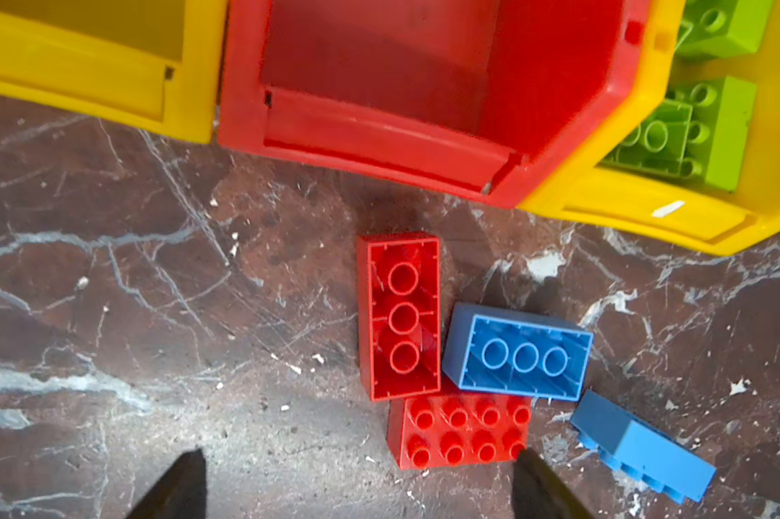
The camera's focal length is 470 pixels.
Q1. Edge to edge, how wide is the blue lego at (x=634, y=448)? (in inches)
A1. It measures about 1.0 inches.

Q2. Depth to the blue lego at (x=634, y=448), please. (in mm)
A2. It's roughly 224 millimeters from the lens.

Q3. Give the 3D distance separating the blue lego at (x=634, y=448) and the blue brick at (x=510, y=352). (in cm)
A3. Approximately 8.0 centimeters.

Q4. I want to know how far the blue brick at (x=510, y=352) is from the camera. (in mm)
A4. Its depth is about 212 millimeters.

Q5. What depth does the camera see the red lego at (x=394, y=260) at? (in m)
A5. Estimated at 0.194 meters.

